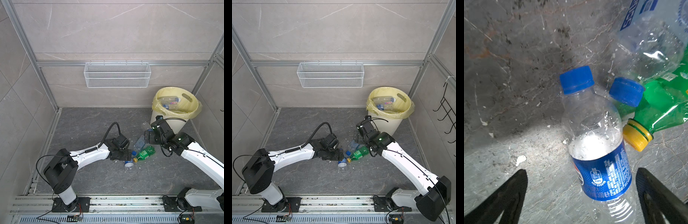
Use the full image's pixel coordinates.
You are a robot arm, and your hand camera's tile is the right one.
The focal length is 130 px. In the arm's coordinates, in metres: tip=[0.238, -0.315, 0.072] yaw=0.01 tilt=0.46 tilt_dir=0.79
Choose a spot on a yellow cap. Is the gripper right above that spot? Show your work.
Yellow cap: pixel (636, 136)
Spot straight below the gripper: (573, 162)
Error right in the image ≈ 0.068 m
Error up in the image ≈ 0.014 m
Image right, in the arm's axes = (cos(yaw), sin(yaw)) = (cos(0.01), sin(0.01)) = (1.000, 0.010)
Image up, in the arm's axes = (-sin(yaw), cos(yaw)) = (-0.010, 1.000)
Move = error right · image right + error up · image up = 0.068 · (1.000, 0.010) + 0.014 · (-0.010, 1.000) = (0.068, 0.015) m
Target = tip + move = (0.238, -0.315) + (0.068, 0.015) = (0.306, -0.300) m
Length of the move = √(0.068² + 0.015²) = 0.070 m
Lined up (within 0.02 m)? 0.070 ≥ 0.02, so no
